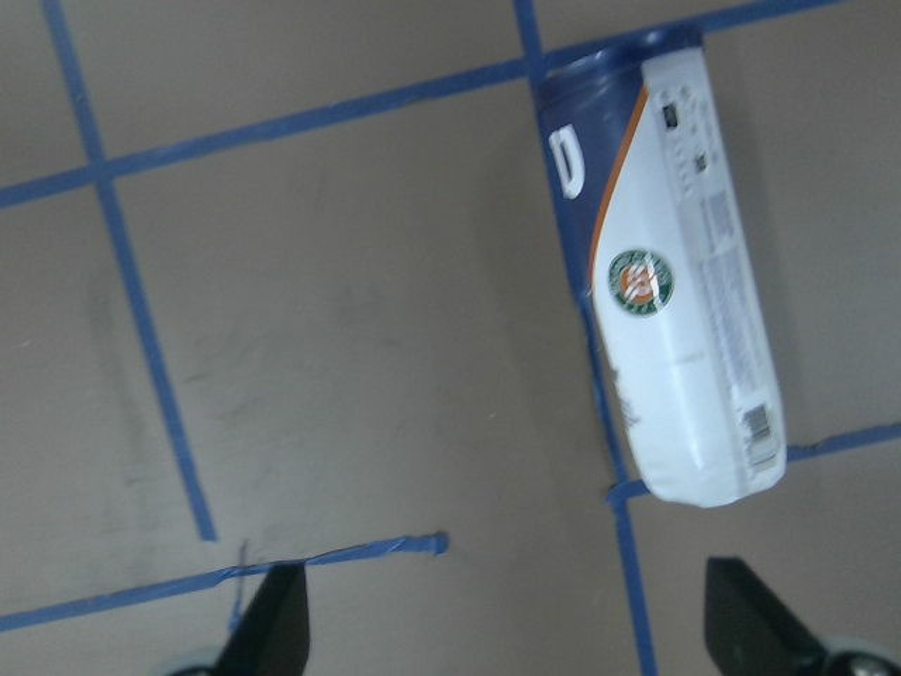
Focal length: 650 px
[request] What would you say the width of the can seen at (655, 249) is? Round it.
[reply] about 9 cm
